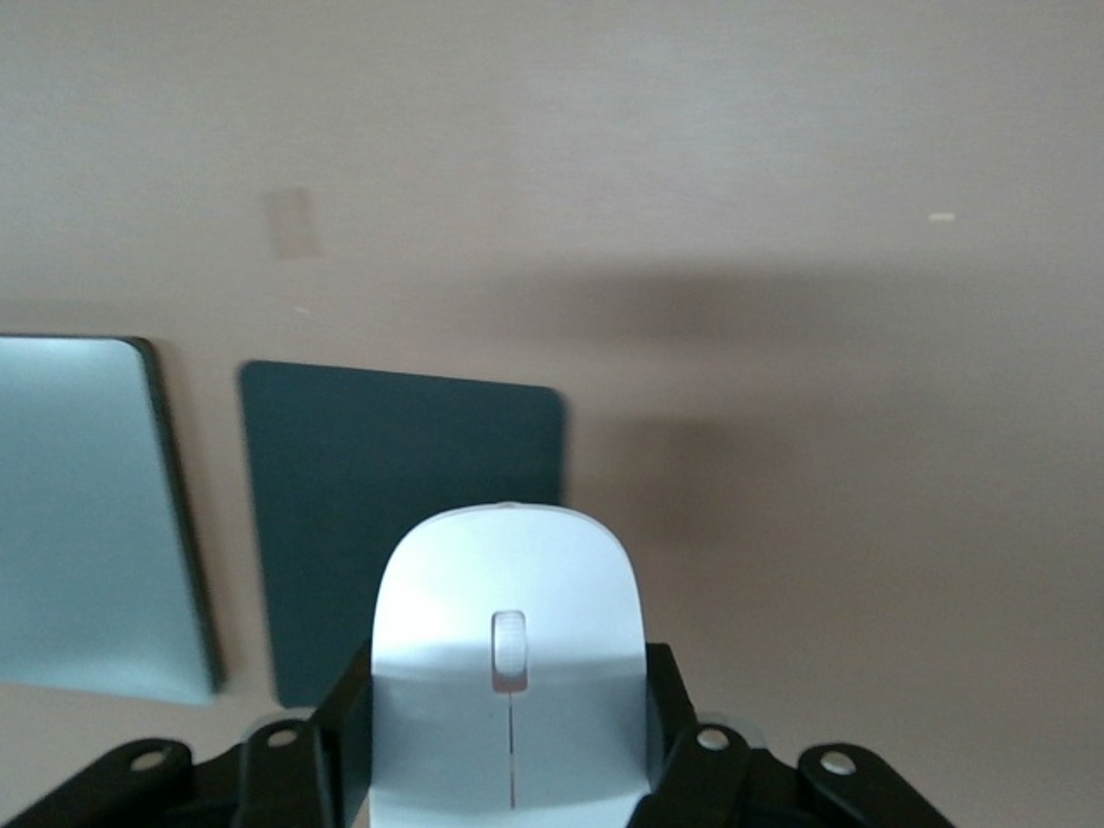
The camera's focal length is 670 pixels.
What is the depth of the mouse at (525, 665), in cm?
14.6
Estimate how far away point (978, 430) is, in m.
0.27
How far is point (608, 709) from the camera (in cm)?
14.7
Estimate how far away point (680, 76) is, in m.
0.25
